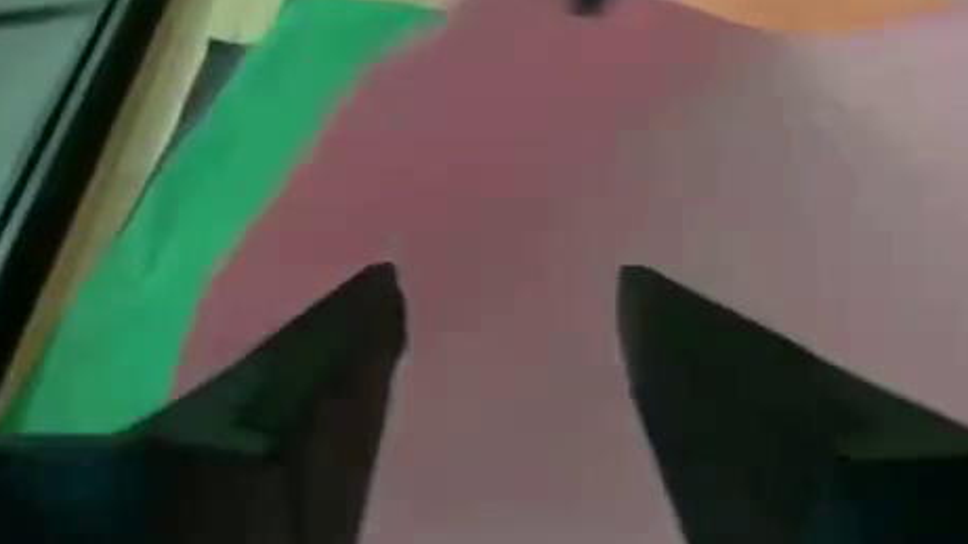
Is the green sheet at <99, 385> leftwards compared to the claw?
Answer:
Yep
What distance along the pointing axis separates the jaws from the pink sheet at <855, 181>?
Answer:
10.1 cm
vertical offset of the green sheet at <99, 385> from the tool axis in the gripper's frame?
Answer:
Down 9.1 cm
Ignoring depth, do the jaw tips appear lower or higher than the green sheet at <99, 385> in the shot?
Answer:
Higher
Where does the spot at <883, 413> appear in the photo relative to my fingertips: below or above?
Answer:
Below
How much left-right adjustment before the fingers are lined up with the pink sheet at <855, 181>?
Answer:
Right 11.5 cm
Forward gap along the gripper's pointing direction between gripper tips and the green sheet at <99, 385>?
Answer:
9.6 cm
